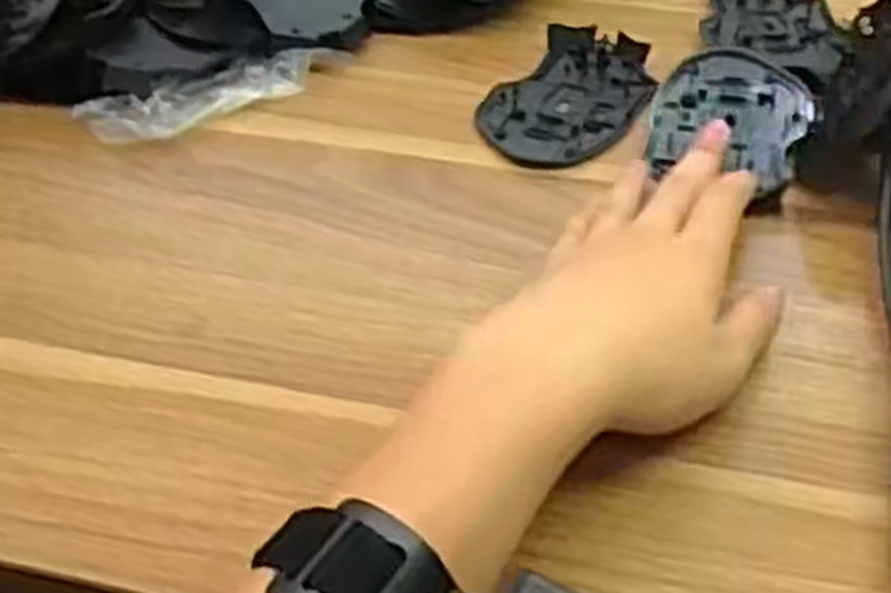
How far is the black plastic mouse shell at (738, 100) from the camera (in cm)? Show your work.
Opposite edges: (653, 96), (807, 136)
True span ≈ 7.8 cm
Span in pixels = √((807 − 653)² + (136 − 96)²) = 159 px
Focal length ≈ 1170 px
Distance from the camera = focal length × true span / span in pixels = 1170 × 7.8 / 159 = 57.4 cm
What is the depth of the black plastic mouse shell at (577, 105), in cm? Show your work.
Opposite edges: (629, 36), (513, 163)
True span ≈ 8.8 cm
Span in pixels = √((629 − 513)² + (163 − 36)²) = 172 px
Distance from the camera = focal length × true span / span in pixels = 1170 × 8.8 / 172 = 59.9 cm
